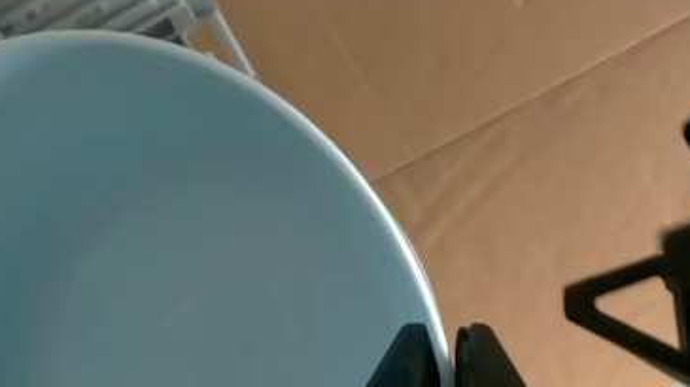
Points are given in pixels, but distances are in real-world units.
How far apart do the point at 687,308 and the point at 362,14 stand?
510 millimetres

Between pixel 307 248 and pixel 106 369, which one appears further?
pixel 106 369

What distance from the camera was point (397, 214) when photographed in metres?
0.731

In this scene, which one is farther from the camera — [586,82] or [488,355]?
[586,82]

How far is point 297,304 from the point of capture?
0.119m

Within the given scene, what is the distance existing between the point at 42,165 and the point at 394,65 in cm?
59.5

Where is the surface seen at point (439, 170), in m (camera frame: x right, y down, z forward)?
(0.111, -0.026, 0.709)

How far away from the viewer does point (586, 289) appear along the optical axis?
0.866 feet

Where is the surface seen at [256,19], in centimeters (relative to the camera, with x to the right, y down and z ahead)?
(-9.8, -19.7, 70.4)

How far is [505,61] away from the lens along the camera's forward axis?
0.664 metres

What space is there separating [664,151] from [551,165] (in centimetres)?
13.2

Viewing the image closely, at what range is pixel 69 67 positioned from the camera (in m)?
0.098

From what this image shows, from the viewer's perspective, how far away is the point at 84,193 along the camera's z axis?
0.417 feet

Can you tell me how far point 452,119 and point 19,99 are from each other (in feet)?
2.022

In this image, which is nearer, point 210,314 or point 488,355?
point 488,355

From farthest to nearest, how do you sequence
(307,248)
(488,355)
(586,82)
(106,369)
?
(586,82)
(106,369)
(307,248)
(488,355)

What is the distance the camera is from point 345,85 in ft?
2.311

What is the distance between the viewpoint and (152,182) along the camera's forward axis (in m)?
0.122

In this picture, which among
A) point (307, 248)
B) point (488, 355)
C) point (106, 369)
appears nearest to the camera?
point (488, 355)

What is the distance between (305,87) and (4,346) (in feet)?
1.955

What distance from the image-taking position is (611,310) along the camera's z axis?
0.285 m

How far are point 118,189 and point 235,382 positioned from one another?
44 millimetres

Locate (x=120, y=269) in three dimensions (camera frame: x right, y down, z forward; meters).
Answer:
(-0.043, 0.015, 0.132)
